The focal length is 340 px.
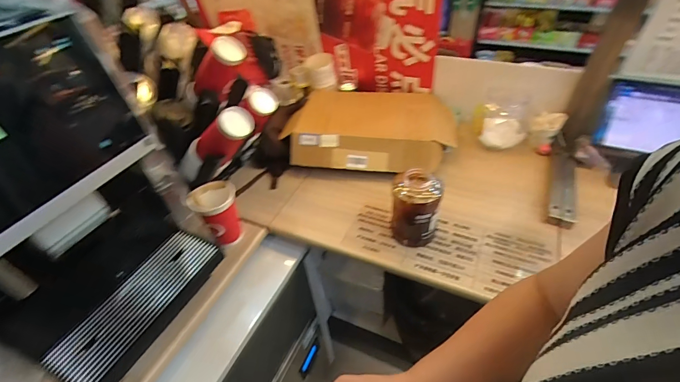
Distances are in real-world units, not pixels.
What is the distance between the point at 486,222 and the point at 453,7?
1.853 metres

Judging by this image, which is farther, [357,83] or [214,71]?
[357,83]

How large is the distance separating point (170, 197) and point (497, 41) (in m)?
2.426

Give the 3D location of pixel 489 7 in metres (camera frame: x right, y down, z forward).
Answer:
(0.970, -1.191, 2.212)

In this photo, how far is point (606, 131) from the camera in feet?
2.560

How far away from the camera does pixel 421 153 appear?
843 mm

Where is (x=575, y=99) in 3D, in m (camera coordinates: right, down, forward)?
(0.560, -0.218, 0.811)

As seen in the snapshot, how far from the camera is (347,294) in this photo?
4.121ft

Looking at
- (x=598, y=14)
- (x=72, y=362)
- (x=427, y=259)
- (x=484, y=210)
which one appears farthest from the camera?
(x=598, y=14)

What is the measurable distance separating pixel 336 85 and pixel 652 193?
925 millimetres

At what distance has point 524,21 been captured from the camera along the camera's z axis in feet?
7.495

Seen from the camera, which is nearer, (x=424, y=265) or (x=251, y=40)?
(x=424, y=265)

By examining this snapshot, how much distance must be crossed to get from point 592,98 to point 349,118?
0.614 meters

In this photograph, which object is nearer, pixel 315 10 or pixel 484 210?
pixel 484 210

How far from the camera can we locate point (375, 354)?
133.9 centimetres

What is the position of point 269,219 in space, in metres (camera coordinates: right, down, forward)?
(-0.172, 0.070, 0.829)

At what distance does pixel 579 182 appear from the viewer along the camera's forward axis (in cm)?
80.6

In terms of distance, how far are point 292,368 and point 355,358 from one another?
19.48 inches

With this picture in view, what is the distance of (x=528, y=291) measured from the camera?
1.271 ft

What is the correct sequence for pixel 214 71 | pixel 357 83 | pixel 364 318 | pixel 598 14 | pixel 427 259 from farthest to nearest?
pixel 598 14 → pixel 364 318 → pixel 357 83 → pixel 214 71 → pixel 427 259

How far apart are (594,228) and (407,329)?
0.620 metres

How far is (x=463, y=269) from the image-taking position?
0.678m

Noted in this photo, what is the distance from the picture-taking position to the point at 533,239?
719mm
